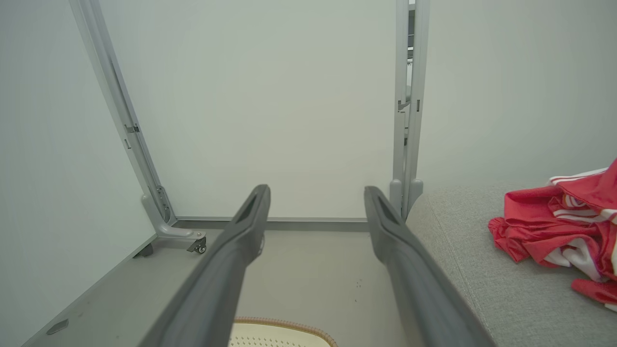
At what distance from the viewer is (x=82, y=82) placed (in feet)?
2.264

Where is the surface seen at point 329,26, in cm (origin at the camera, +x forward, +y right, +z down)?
(67.6, 6.5, -42.0)

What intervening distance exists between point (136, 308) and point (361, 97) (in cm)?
96.8

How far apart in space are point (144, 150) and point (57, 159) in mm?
320

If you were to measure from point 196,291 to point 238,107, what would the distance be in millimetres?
828

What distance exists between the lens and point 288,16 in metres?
0.684

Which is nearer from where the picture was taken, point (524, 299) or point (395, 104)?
point (524, 299)

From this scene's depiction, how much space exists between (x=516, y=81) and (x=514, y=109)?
0.255 ft

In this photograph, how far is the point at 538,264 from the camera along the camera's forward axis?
282 mm

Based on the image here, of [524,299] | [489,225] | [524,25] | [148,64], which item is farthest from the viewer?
[148,64]

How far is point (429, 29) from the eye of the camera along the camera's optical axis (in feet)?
2.086

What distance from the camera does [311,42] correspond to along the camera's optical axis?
70.0 centimetres

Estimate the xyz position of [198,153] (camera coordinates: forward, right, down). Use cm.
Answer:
(92.2, -42.4, -7.2)

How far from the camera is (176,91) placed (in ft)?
2.749

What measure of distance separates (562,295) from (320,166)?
66.8 centimetres

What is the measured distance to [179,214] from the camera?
1.066 m

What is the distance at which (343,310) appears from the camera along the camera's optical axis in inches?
25.19

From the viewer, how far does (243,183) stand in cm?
93.6

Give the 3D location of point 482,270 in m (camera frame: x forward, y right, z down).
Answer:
(0.307, 0.233, 0.131)

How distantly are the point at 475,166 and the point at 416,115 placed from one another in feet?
0.836

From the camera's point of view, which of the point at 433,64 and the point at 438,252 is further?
the point at 433,64

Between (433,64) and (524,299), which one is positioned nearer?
(524,299)

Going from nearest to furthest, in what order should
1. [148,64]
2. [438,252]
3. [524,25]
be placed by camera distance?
[438,252], [524,25], [148,64]
